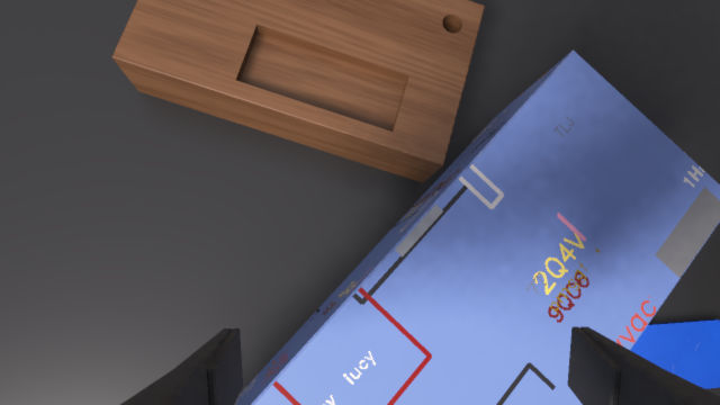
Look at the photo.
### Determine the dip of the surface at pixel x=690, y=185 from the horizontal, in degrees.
0°.

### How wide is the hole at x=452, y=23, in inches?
0.4 inches.

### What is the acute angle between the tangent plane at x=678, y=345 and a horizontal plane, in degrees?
0°.

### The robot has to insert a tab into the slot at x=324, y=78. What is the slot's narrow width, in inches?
1.2 inches.

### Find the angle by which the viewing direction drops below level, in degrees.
77°.

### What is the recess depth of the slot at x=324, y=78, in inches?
0.3 inches.

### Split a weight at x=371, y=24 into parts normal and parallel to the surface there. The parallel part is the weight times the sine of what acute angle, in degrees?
0°.

